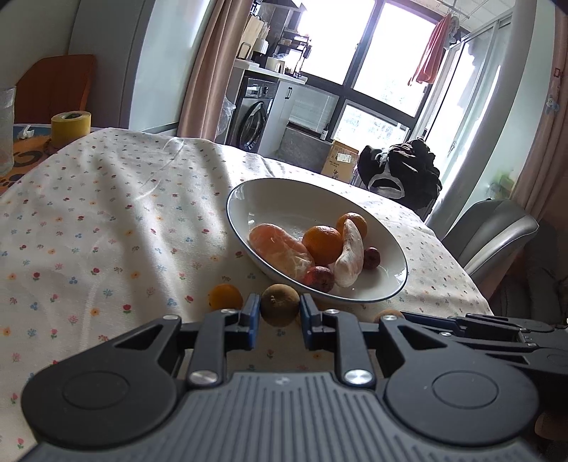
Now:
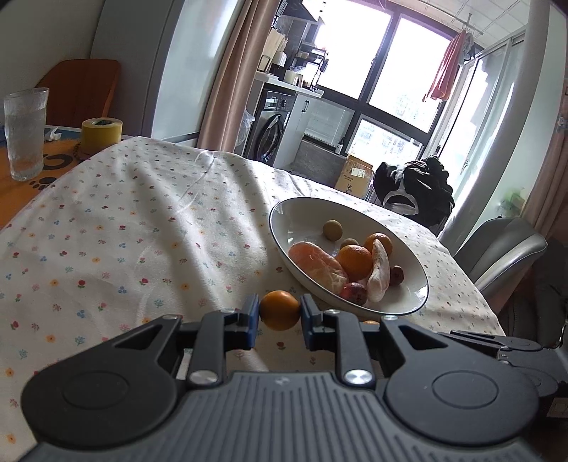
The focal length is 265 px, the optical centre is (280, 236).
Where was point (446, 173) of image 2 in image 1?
[432, 155]
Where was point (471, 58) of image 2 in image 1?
[457, 41]
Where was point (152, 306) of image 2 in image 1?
[101, 296]
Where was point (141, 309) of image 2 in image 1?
[90, 299]
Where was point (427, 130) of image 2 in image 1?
[413, 114]
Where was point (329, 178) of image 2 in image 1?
[315, 165]
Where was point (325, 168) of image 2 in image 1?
[311, 154]
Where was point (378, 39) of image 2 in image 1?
[362, 25]
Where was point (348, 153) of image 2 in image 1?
[333, 139]
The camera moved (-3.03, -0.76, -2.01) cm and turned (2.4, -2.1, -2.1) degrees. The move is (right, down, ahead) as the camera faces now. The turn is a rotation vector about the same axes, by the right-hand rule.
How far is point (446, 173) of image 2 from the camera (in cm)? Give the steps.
Same point in image 1: (432, 155)
Lens distortion: too large to triangulate
Estimated depth ≈ 111.0 cm
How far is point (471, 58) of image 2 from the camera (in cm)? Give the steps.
Same point in image 1: (457, 41)
Lens distortion: too large to triangulate
Estimated depth ≈ 139.3 cm
